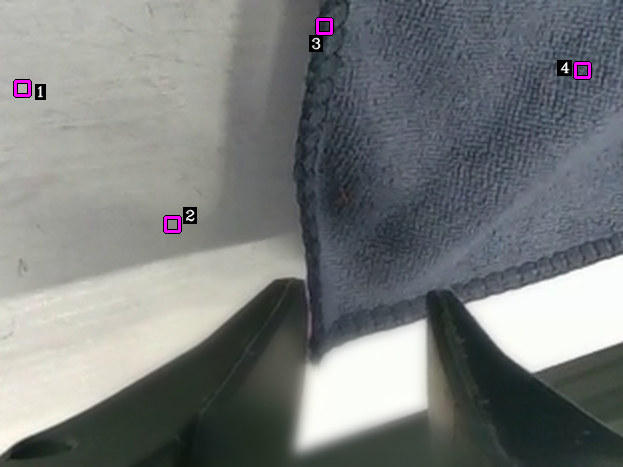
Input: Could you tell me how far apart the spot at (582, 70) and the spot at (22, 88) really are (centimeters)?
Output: 10.1 cm
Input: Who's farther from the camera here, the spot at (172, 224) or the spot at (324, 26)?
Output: the spot at (172, 224)
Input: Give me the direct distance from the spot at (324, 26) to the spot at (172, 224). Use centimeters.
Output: 4.9 cm
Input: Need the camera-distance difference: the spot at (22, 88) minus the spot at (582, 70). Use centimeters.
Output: -3.0 cm
